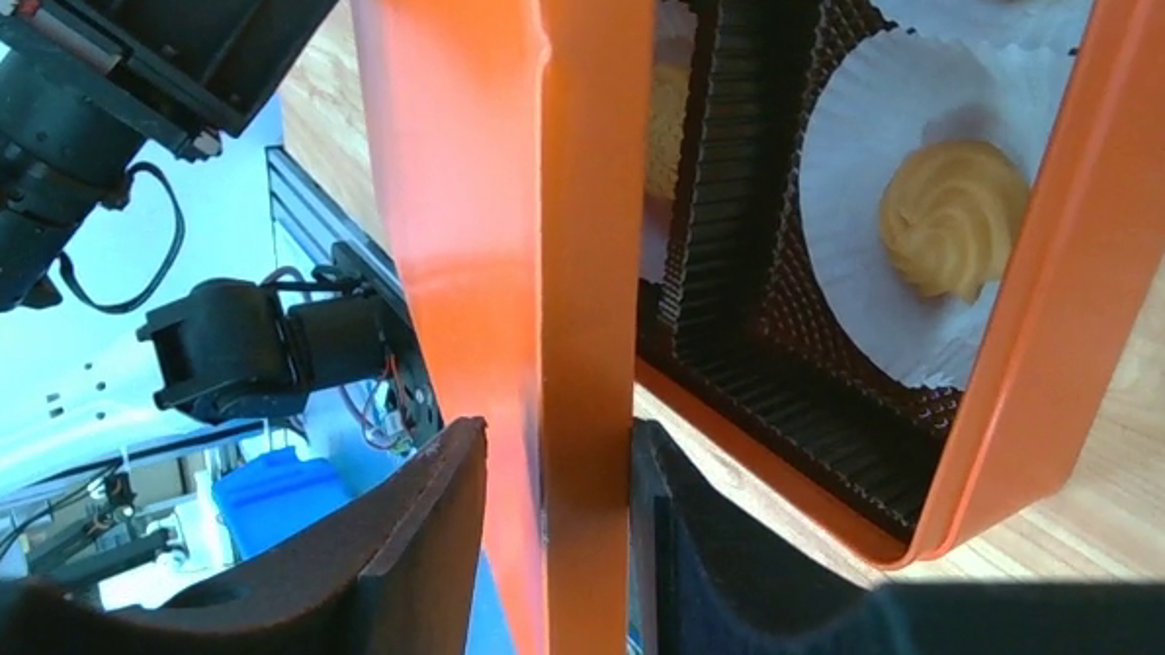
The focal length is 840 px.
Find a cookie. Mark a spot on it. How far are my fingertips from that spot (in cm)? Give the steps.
Where the fingertips would meet: pixel (556, 432), depth ≈ 14.9 cm
Cookie: pixel (958, 190), depth ≈ 21.3 cm
Ahead = object depth − fingertip depth = 21.3 − 14.9 = 6.4 cm
Right of the fingertips ≈ 10.0 cm
Down from the fingertips ≈ -5.3 cm
Total distance = √(ahead² + right² + down²) = √(6.4² + 10.0² + (-5.3)²) = 13.0 cm
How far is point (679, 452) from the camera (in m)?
0.123
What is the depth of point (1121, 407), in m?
0.199
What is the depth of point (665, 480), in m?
0.109
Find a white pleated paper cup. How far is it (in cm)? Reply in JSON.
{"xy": [917, 90], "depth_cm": 21.7}
